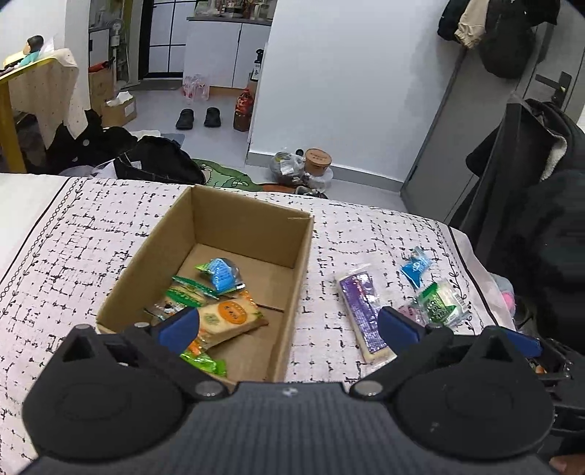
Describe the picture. A black gripper reaches over a speckled white table holding an open brown box with wrapped snacks in it and more wrapped items to its right, with a room and hanging clothes behind.
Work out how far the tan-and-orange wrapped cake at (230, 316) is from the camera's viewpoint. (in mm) 269
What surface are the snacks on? A white table with black speckles
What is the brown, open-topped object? It is a box with some wrapped snacks inside.
